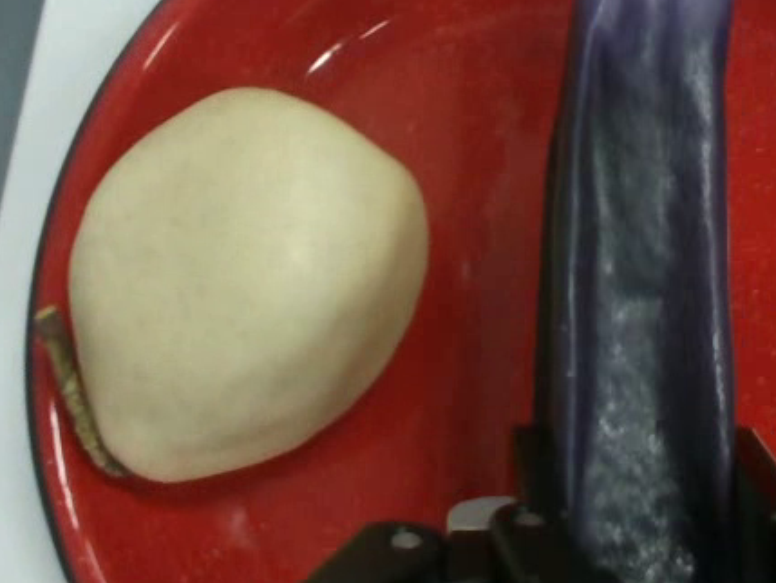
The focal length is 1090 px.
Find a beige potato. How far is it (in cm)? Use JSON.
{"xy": [248, 258], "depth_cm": 21.8}
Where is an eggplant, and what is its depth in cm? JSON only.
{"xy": [635, 375], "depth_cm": 17.3}
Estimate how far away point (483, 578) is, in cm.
13.4
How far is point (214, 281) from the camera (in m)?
0.219
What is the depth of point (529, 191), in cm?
27.4
